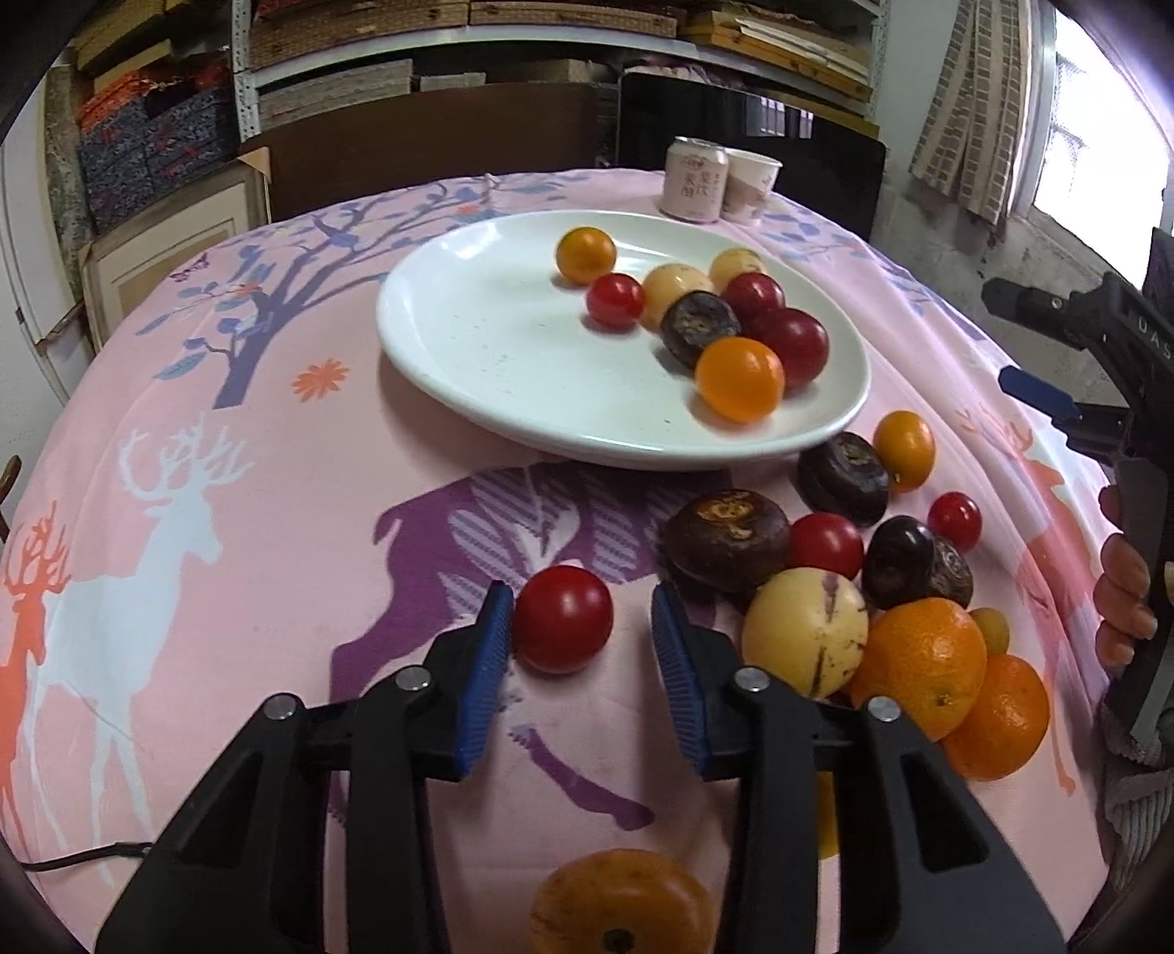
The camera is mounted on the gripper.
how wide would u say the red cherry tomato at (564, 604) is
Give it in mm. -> Around 27 millimetres
